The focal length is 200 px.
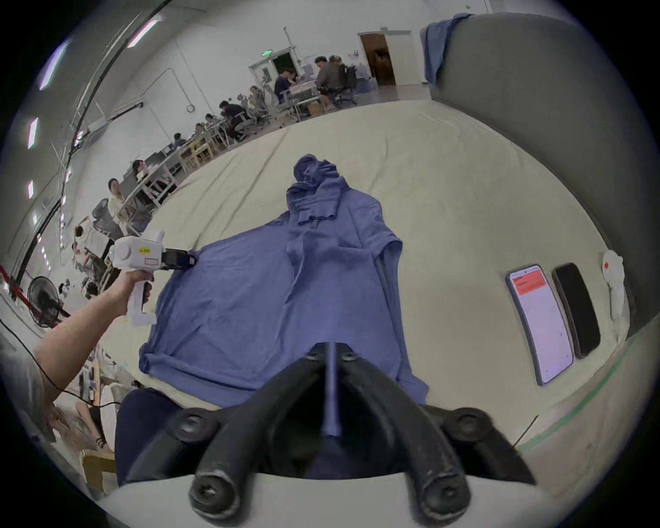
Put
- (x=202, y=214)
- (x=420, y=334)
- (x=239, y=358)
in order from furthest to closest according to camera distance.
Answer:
(x=202, y=214), (x=239, y=358), (x=420, y=334)

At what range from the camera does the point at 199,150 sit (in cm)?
381.1

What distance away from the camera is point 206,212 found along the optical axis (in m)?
0.594

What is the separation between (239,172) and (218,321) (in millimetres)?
682

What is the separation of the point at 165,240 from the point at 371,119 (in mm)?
1024

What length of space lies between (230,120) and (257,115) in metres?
0.729

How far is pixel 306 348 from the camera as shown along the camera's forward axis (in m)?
0.237

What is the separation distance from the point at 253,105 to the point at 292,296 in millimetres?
5495

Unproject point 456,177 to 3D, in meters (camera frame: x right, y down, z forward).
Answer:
(0.279, -0.191, 0.345)

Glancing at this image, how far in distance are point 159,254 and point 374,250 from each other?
18.87 inches

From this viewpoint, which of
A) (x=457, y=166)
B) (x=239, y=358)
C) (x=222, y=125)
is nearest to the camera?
(x=239, y=358)

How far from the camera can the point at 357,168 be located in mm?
457

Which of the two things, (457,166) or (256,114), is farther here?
(256,114)

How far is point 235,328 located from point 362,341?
0.664 ft

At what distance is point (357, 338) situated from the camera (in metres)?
0.227

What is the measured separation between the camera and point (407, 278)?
0.839 feet

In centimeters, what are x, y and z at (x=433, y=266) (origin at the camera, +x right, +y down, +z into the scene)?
(14.8, 0.3, 25.4)

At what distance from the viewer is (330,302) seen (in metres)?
0.265

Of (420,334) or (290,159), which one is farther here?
(290,159)

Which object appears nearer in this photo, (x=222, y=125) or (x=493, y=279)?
(x=493, y=279)

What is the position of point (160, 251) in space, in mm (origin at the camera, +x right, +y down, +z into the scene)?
(-408, -30, 356)

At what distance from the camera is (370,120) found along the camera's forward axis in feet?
2.312

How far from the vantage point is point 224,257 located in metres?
0.393
